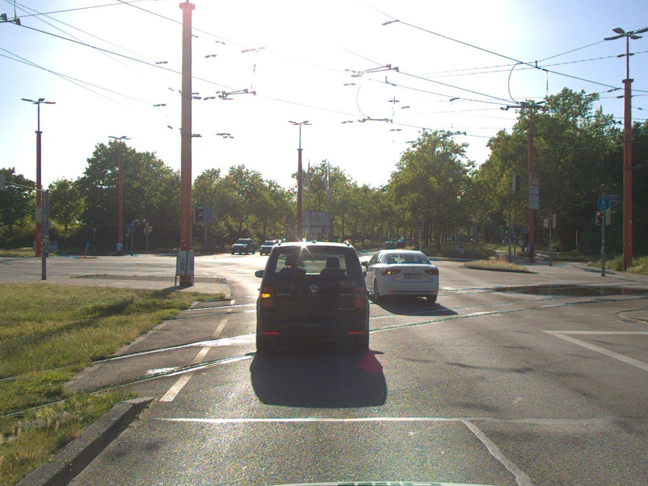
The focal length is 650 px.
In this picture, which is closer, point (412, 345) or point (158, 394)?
point (158, 394)

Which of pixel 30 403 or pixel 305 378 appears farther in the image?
pixel 305 378

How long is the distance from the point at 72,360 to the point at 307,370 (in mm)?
3337

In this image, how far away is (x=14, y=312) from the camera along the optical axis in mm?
14914

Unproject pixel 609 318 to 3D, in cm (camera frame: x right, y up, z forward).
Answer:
(697, -175, 1566)

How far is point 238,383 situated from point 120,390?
1649 millimetres

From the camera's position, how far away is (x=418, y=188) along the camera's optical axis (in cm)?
7768

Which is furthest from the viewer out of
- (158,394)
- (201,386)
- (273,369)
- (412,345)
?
(412,345)

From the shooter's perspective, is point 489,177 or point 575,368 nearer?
point 575,368

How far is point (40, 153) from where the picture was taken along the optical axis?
56.6 meters

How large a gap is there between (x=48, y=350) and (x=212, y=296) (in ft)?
34.6

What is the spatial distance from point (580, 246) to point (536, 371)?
5993cm

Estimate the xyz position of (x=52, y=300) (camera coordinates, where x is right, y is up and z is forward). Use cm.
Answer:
(-707, -143, 1741)

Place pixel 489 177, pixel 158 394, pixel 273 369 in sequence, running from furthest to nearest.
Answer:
pixel 489 177 > pixel 273 369 > pixel 158 394

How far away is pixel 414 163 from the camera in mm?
75845

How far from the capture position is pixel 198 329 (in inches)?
503

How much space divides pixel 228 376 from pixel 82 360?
96.5 inches

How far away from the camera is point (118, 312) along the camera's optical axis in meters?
15.4

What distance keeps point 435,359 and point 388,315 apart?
6.48m

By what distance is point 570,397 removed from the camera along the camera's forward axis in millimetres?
7068

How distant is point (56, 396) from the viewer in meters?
7.01

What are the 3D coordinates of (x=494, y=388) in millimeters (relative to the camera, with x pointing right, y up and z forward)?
(1949, -1583, 7407)

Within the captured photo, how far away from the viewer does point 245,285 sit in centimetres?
2577
